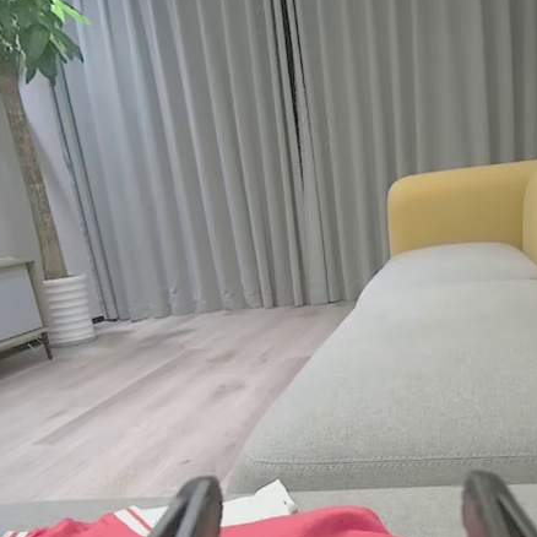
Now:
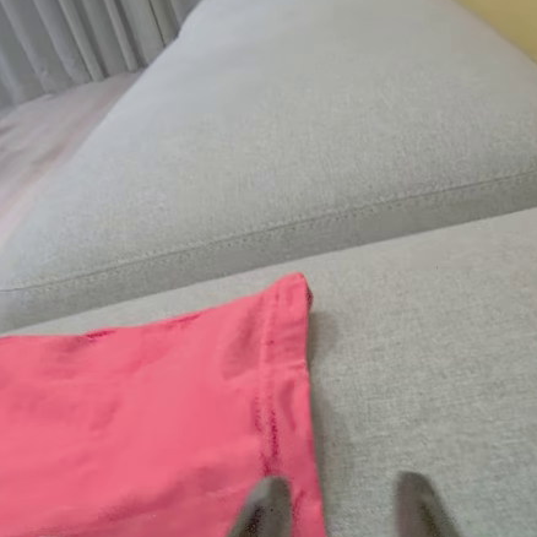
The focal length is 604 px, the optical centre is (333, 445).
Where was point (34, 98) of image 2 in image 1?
[213, 312]
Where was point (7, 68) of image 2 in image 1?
[200, 286]
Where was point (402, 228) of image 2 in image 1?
out of view
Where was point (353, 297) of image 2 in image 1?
out of view
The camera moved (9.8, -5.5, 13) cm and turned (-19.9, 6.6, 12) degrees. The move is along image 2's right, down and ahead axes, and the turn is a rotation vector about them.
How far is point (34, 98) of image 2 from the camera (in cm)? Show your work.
Same point in image 1: (213, 312)
Lens distortion: too large to triangulate
Depth by eye ~ 321.2 cm
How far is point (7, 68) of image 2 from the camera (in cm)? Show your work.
Same point in image 1: (200, 286)
Lens distortion: too large to triangulate
Depth by eye ~ 312.1 cm
